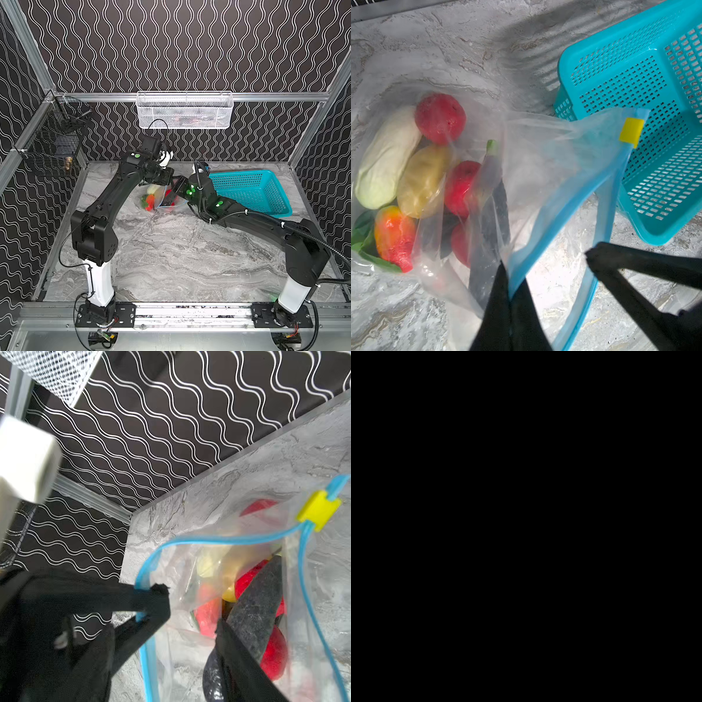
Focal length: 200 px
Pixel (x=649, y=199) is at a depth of 0.330 m.
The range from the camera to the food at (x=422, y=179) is 0.227 m.
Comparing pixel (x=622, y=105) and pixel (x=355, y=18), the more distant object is pixel (x=622, y=105).
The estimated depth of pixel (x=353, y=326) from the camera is 0.243 m.
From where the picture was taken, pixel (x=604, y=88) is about 0.379 m away.
